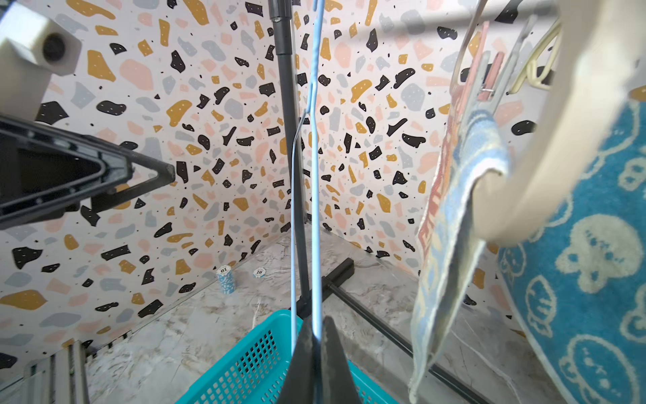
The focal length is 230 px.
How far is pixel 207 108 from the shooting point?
24.87 inches

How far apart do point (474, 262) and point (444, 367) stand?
0.495m

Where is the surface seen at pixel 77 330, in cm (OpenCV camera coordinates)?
(-58.6, 29.5, 54.9)

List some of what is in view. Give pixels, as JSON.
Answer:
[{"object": "blue wire hanger", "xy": [315, 209]}]

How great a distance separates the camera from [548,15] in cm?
36.7

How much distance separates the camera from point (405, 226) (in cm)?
67.6

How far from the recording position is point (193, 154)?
639 millimetres

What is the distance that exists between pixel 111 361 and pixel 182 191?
1.294ft

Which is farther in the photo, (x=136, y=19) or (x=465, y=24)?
(x=136, y=19)

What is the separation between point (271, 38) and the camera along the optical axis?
0.700m

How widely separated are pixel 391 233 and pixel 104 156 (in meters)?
0.688

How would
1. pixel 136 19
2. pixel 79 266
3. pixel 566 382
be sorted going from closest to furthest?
1. pixel 566 382
2. pixel 136 19
3. pixel 79 266

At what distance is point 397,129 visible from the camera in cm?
59.9

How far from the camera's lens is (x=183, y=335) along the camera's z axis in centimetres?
55.6

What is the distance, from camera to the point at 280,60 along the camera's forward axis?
0.352 metres

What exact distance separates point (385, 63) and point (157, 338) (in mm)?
844

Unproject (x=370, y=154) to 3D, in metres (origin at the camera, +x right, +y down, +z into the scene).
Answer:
(0.157, -0.128, 0.676)
